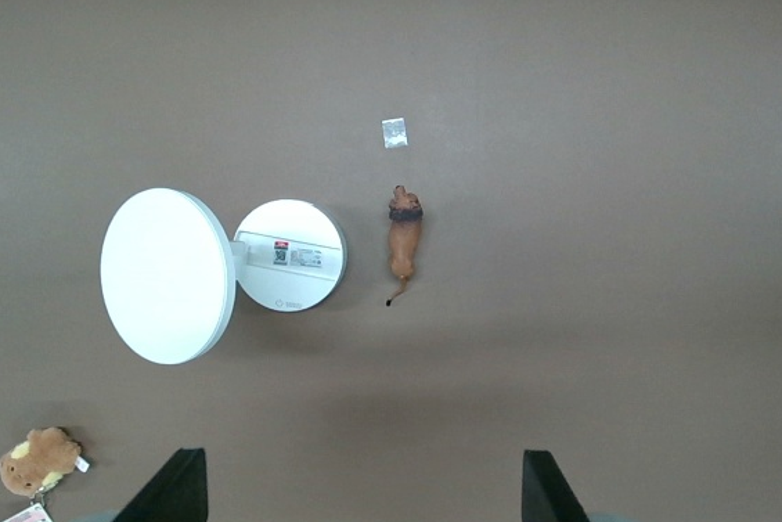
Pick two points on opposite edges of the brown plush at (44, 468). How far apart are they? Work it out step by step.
True size ≈ 5.7 cm
Edges: (23, 443), (56, 482)
Size in the image = √((56 - 23)² + (482 - 443)²) = 51 px
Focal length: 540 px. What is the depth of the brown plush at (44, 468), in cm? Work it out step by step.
Distance = focal length × true size / size in the image = 540 × 5.7 / 51 = 60.4 cm
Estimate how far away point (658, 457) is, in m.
0.59
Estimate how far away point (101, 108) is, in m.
0.58
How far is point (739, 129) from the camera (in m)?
0.57
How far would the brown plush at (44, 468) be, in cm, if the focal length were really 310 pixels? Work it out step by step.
Distance = focal length × true size / size in the image = 310 × 5.7 / 51 = 34.6 cm
